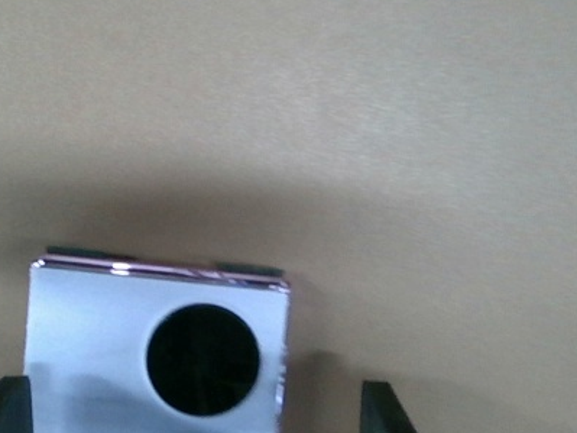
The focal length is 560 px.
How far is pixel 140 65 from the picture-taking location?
16.5 centimetres

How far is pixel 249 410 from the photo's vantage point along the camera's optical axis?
0.157 meters

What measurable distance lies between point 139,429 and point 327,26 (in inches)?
5.08

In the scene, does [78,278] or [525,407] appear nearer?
[78,278]

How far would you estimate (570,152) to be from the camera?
17.4 centimetres

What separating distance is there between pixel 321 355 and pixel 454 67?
0.096m

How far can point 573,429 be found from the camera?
18.2 centimetres

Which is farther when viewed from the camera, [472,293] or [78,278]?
[472,293]

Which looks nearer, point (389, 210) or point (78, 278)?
point (78, 278)

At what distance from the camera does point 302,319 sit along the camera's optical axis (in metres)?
0.174

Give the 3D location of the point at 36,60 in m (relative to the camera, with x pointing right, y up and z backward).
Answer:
(-0.077, 0.048, -0.163)

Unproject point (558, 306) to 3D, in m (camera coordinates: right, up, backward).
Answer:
(0.081, -0.027, -0.178)

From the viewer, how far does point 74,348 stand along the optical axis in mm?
154

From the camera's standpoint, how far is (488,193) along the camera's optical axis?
17.4 cm

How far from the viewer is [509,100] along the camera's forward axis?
0.172 metres

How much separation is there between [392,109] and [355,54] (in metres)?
0.020

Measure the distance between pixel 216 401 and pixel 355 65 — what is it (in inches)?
4.14
